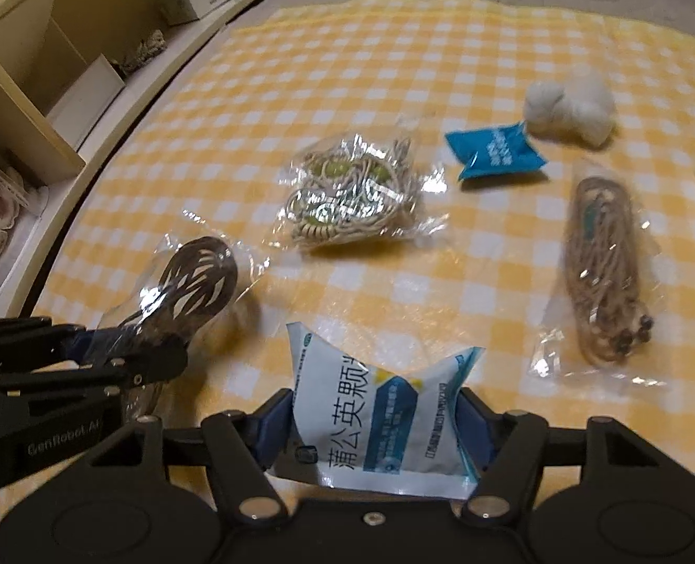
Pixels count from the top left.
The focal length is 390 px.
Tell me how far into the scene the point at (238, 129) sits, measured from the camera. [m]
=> Estimated at 0.344 m.
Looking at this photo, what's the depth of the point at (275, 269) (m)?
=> It's 0.246 m away.
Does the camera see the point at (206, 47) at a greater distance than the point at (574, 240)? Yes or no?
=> Yes
